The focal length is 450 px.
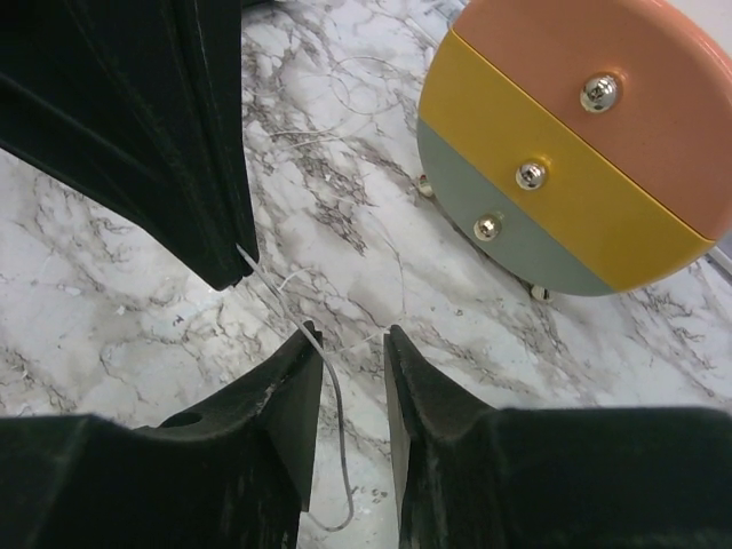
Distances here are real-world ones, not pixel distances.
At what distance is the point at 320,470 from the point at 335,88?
1.294 feet

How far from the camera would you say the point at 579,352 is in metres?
0.422

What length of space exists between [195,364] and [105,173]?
0.267 meters

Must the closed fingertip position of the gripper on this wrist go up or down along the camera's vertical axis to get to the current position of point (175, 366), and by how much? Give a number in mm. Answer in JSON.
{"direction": "down", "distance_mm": 51}

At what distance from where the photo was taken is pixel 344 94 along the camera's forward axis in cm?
50.1

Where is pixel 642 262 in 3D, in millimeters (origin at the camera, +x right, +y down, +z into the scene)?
(189, -11, 308)

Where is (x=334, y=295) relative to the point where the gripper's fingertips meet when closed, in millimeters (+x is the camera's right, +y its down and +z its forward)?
(-25, -4, 252)

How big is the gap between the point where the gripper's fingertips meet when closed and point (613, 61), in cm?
22.2

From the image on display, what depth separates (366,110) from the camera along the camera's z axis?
19.57 inches

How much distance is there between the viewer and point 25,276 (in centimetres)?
35.9

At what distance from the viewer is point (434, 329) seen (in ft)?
1.329

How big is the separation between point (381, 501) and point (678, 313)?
0.362 meters

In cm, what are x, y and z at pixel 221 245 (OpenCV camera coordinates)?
(-4.0, -0.9, 12.0)

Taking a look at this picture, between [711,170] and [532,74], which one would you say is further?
[532,74]

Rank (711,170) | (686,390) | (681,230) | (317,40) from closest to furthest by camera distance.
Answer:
(711,170) → (681,230) → (686,390) → (317,40)

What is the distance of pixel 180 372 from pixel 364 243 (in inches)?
7.69

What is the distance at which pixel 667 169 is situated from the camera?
0.260m

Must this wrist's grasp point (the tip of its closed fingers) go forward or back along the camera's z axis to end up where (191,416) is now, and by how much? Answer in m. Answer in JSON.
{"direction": "back", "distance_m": 0.070}

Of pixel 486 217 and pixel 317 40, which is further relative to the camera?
pixel 317 40

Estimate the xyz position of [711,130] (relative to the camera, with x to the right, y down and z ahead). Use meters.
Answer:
(0.181, -0.078, 0.234)

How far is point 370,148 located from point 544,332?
0.844ft

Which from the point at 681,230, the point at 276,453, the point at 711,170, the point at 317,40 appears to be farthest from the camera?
the point at 317,40

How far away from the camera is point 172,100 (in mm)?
92

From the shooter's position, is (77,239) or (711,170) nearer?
(711,170)

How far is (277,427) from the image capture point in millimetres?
90

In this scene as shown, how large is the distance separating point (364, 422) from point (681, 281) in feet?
1.241

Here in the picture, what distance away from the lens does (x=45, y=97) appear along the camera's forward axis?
0.320ft
